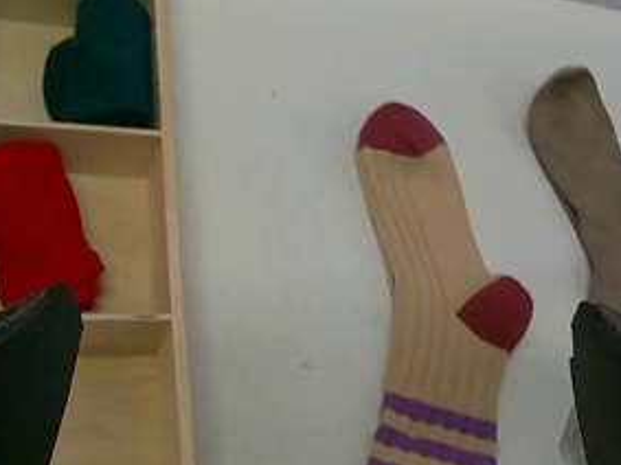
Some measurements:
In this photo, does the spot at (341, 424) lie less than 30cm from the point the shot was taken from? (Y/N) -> N.
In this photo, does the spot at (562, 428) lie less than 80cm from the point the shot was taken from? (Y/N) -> Y.
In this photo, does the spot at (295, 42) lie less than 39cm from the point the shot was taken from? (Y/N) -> N.
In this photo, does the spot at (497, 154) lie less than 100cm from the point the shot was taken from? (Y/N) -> Y.
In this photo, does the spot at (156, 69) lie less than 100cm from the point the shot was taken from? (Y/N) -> Y.
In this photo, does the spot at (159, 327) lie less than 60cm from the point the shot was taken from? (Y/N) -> Y.
